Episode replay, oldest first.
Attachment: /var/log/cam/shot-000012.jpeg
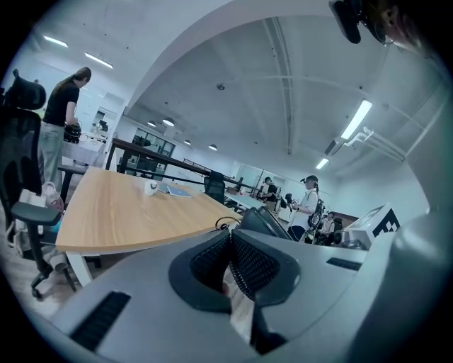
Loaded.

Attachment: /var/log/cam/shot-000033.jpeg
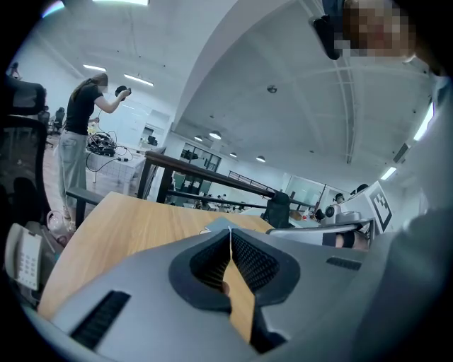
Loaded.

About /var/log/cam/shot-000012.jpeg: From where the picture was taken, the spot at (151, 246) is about 1.0 feet away.
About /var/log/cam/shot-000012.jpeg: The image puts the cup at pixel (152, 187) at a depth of 2.1 feet.
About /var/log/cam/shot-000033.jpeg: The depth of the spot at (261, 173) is 19.7 feet.
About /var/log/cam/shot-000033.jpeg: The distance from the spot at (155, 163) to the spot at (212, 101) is 12.0 feet.
